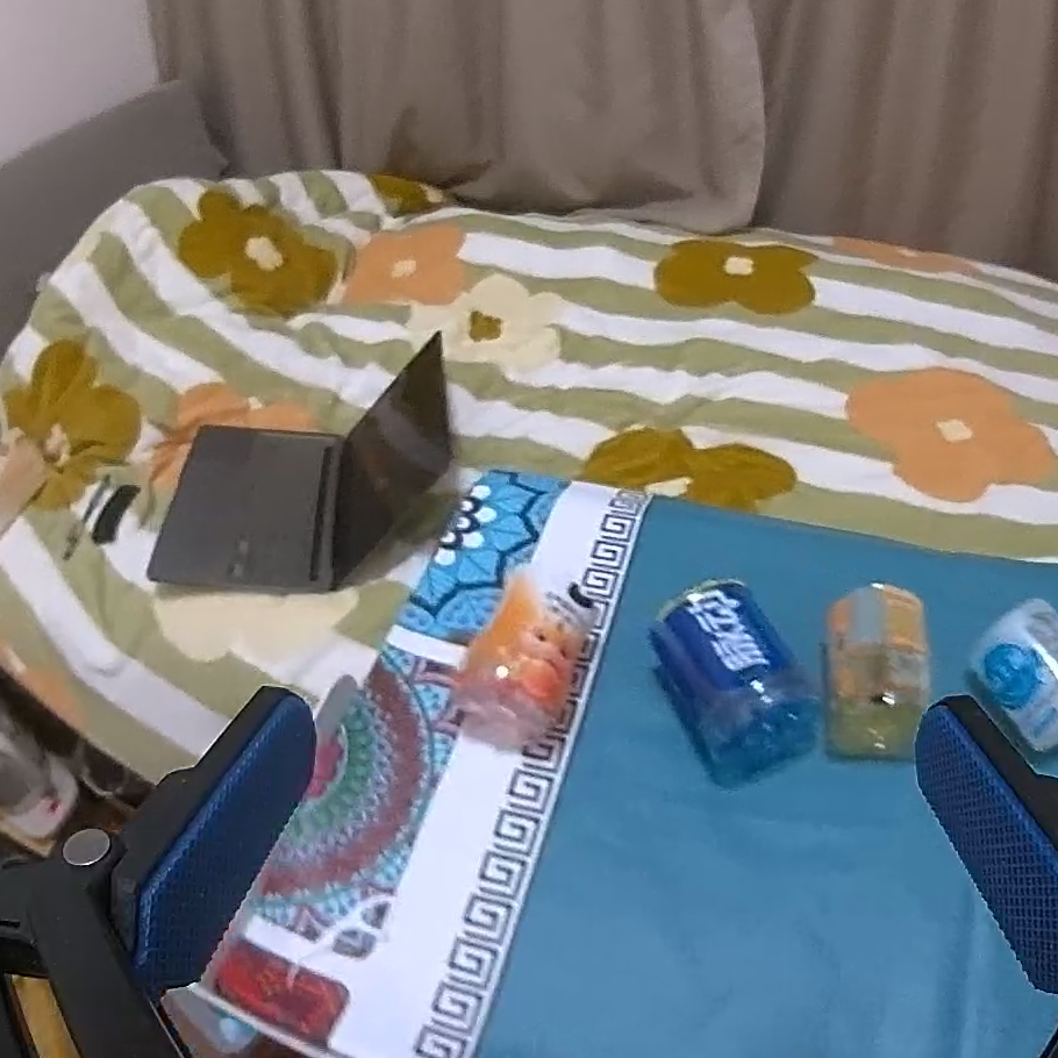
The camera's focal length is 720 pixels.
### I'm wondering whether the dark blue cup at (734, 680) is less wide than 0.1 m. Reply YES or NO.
YES

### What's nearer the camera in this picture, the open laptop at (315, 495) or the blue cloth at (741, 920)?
blue cloth

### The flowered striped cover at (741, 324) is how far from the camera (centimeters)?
105

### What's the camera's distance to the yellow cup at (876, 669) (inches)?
14

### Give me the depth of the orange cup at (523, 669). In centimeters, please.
35

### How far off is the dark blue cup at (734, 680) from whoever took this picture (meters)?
0.34

